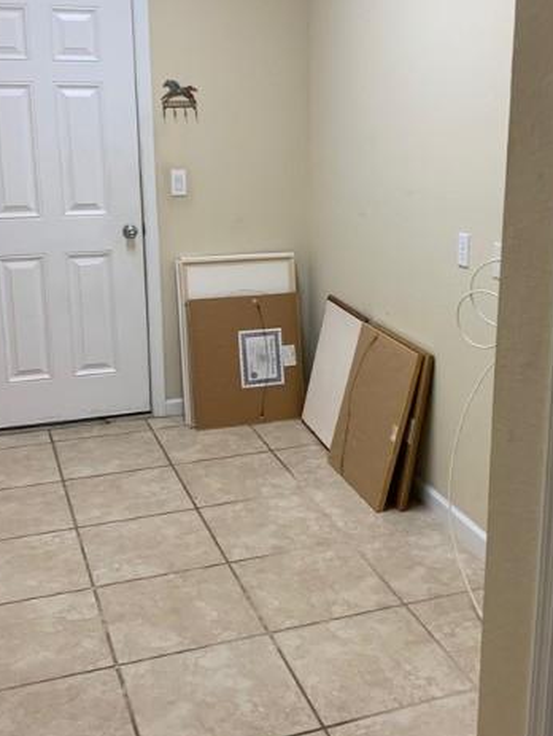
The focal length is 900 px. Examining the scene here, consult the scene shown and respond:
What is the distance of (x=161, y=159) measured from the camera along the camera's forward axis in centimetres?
421

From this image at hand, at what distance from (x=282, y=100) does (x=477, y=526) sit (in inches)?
89.5

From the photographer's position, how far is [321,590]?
296 centimetres

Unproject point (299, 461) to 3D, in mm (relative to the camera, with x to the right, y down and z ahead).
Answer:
(104, 411, 3997)

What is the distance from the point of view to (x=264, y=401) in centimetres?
445

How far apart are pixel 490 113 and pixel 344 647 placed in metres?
1.69

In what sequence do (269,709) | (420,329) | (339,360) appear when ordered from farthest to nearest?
1. (339,360)
2. (420,329)
3. (269,709)

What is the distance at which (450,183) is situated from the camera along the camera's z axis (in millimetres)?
3078

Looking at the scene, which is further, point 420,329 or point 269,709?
point 420,329

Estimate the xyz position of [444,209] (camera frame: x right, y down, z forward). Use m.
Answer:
(0.59, -0.56, 3.14)

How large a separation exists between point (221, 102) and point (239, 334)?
111 centimetres

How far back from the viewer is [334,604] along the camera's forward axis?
9.45ft

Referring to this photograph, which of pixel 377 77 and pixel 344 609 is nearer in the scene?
pixel 344 609

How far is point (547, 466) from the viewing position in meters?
1.50

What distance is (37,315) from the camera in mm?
4257

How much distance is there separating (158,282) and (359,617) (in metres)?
2.11

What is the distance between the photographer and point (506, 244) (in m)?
1.56

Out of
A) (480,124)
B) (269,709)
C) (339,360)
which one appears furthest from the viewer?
(339,360)

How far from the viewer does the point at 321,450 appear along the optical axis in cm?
411

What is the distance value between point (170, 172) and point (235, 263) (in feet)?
1.74

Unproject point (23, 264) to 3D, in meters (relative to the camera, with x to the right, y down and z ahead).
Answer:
(-1.15, -0.47, 4.18)

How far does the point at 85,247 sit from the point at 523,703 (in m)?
3.12
